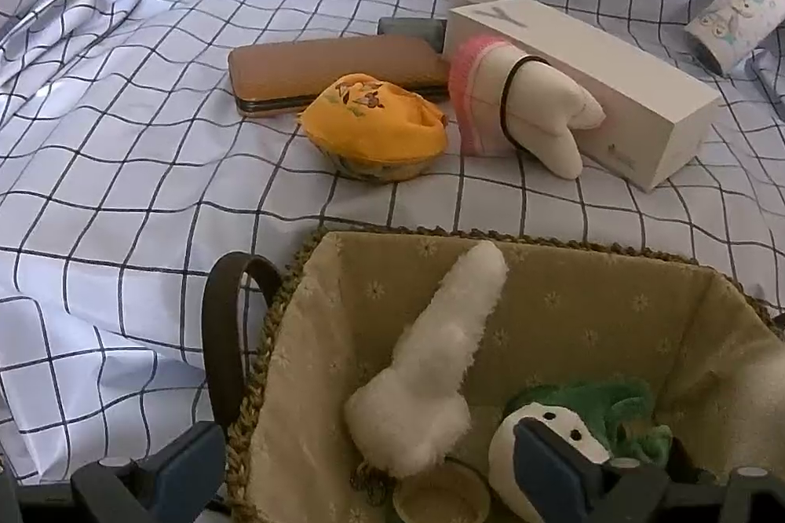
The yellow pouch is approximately 67 millimeters in width.
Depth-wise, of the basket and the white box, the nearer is the basket.
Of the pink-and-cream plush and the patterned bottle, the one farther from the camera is the patterned bottle.
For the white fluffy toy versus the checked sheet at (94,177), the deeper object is the checked sheet.
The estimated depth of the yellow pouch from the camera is 281 millimeters.
